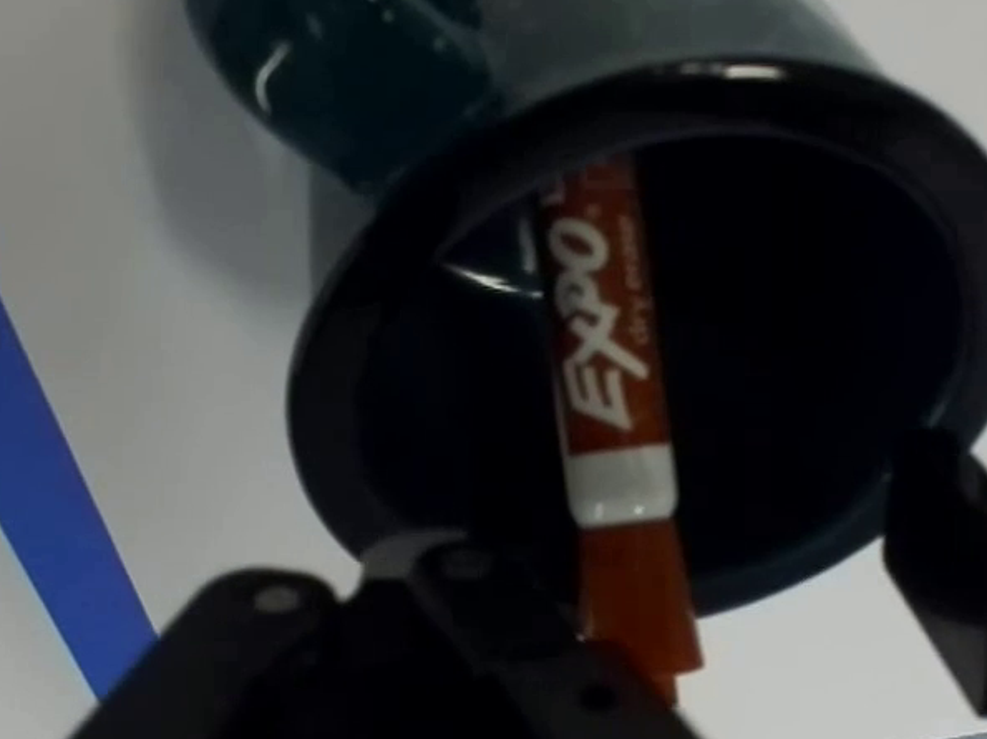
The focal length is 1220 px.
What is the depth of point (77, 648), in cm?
33.2
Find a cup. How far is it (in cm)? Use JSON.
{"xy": [498, 25], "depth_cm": 15.6}
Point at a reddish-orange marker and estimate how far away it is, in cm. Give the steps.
Pixel: (607, 373)
Opposite edges: (561, 440), (668, 425)
Size in pixels = √((668 − 561)² + (440 − 425)²) = 108 px
Real size ≈ 1.6 cm
Distance from the camera = focal length × real size ÷ size in pixels = 1220 × 1.6 ÷ 108 = 18.1 cm
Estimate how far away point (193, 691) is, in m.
0.103
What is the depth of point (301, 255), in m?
0.258
